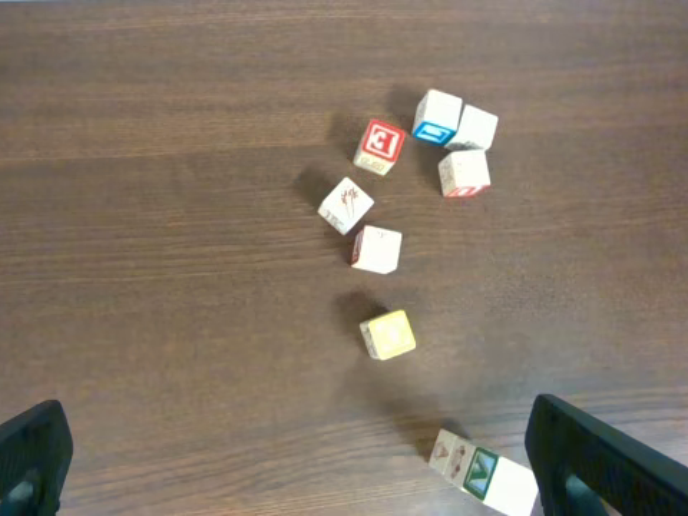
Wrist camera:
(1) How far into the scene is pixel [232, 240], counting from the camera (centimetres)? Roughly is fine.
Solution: Roughly 38cm.
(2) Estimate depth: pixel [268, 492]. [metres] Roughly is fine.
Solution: About 0.35m from the camera.
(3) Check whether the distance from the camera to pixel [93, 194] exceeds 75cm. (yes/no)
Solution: No.
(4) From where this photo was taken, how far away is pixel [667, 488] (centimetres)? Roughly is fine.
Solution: 7cm from the camera.
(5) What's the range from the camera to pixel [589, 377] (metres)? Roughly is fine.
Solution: Approximately 0.42m.
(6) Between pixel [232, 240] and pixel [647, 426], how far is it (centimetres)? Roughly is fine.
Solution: About 39cm, straight-line.
